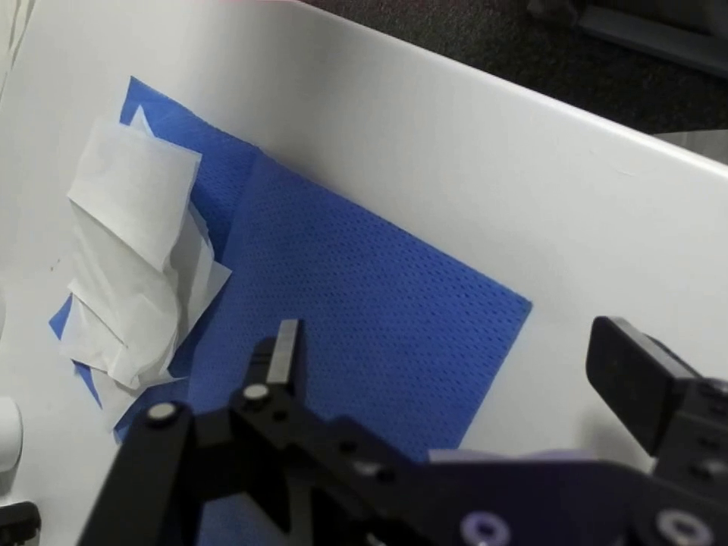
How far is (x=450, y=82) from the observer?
23.4 cm

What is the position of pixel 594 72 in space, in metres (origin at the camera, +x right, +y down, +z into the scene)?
(0.467, -0.408, 1.073)

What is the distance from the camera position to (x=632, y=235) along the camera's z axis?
0.184 metres

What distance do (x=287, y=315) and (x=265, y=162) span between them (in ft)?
0.300

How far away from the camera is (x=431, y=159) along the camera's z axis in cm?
23.8

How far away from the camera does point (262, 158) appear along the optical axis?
30.5 centimetres

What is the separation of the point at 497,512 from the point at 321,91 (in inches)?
9.92

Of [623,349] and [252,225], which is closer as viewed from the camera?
[623,349]

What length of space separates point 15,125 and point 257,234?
496mm

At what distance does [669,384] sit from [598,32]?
3.539ft

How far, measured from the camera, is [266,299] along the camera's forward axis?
0.973ft

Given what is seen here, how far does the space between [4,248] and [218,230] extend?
1.448 feet

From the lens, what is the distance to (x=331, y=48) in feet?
0.925

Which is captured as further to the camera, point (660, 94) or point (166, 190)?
point (660, 94)

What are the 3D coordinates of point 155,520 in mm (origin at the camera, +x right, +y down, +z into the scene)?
(-32, 37, 77)

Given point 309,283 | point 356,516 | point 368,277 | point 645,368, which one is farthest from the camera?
point 309,283

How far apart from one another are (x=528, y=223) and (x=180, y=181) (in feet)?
0.665

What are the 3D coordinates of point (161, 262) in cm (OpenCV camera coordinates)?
(-12.3, -0.7, 30.9)

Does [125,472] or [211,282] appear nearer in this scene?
[125,472]

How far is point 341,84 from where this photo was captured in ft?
0.903

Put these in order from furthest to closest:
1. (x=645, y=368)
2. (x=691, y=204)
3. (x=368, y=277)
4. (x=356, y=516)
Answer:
(x=368, y=277) → (x=691, y=204) → (x=645, y=368) → (x=356, y=516)

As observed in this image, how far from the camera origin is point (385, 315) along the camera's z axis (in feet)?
0.812

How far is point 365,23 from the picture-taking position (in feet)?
4.841
